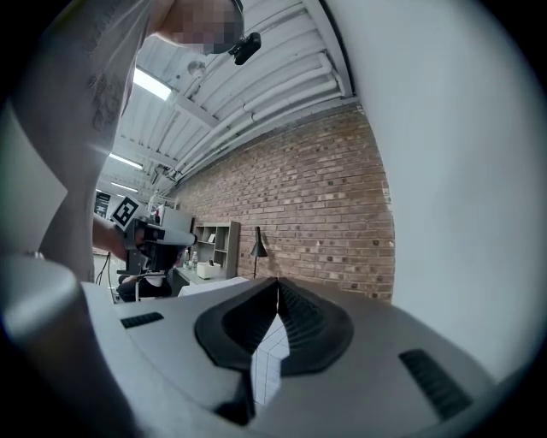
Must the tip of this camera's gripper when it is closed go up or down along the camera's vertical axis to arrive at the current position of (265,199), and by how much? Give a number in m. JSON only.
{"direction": "up", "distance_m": 0.225}

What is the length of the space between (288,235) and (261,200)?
0.493m

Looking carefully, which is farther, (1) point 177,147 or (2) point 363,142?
(1) point 177,147

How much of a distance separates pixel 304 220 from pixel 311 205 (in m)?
0.132

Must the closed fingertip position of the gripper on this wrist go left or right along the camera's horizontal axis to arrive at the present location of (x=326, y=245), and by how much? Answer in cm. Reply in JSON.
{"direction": "right", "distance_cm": 38.3}

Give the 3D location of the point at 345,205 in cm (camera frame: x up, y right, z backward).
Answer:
(7.9, 51.5, -88.4)

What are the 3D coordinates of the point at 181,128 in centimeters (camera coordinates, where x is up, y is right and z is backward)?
(163.5, -175.8, -181.0)

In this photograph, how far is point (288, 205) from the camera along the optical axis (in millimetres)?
1151

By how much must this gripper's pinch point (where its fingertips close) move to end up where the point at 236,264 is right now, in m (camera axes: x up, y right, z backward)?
(-0.478, -0.429, -1.229)

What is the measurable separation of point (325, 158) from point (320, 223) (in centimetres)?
57.8

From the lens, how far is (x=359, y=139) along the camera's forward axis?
0.898m

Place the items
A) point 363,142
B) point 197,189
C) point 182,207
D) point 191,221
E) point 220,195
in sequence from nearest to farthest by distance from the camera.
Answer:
point 363,142 → point 220,195 → point 191,221 → point 197,189 → point 182,207

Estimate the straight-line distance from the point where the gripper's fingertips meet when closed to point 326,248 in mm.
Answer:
899

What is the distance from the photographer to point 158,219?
254mm

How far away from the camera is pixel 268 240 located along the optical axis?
1188 millimetres

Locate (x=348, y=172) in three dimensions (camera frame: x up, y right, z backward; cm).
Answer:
(34.8, 57.1, -91.4)

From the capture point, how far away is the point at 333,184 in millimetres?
963

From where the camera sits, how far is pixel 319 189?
3.358 feet

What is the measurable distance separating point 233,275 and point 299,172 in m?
1.258

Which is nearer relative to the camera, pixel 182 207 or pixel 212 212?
pixel 212 212

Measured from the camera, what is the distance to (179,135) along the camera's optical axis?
6.483 ft

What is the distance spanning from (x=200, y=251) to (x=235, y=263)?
0.846 meters

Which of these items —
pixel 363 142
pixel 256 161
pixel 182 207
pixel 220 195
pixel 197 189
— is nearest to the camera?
pixel 363 142

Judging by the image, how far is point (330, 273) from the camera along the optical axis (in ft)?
2.782

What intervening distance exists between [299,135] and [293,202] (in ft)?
2.522

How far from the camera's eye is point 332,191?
960 mm

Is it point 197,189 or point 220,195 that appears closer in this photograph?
point 220,195
